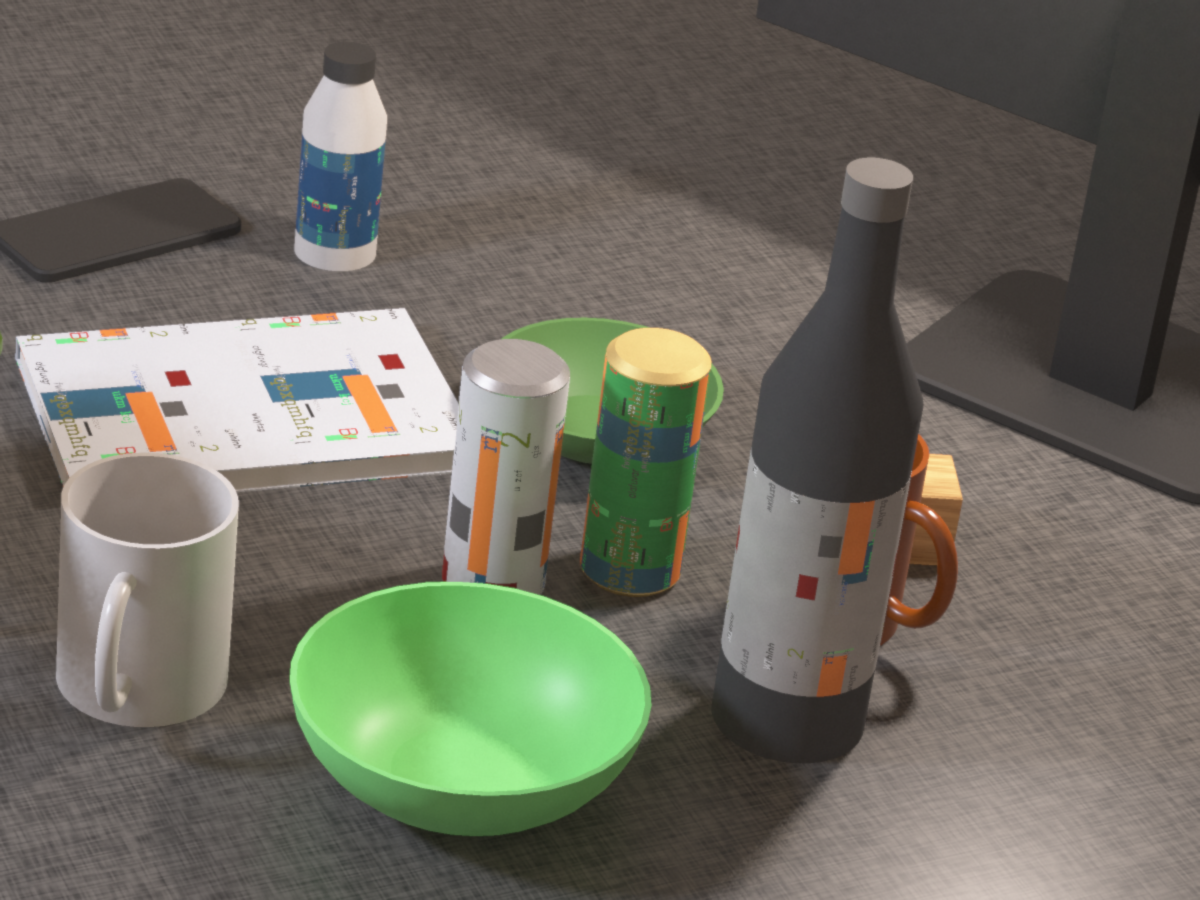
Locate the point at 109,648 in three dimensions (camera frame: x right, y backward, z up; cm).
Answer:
(-22.3, -154.3, -9.0)

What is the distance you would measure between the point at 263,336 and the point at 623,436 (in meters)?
0.293

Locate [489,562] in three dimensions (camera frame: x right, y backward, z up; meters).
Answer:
(-0.055, -1.702, -0.056)

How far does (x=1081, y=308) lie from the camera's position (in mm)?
1940

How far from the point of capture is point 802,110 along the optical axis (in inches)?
89.09

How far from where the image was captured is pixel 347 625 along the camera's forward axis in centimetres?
161.8

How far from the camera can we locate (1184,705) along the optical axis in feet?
5.634

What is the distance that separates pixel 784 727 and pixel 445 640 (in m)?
0.169

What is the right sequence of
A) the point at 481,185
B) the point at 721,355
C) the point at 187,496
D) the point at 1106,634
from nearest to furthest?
the point at 187,496, the point at 1106,634, the point at 721,355, the point at 481,185

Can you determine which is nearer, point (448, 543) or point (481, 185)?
point (448, 543)

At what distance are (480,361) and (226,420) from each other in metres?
0.211

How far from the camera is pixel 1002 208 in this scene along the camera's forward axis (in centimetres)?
217.1

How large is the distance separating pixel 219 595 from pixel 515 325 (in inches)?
16.75

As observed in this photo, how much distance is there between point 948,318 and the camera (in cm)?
201.7

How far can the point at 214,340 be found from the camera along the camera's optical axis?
1.893 m

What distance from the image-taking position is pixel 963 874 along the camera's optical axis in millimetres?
1580

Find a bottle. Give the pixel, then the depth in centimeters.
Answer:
(824,498), 156.1 centimeters

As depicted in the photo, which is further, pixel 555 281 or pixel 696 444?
pixel 555 281
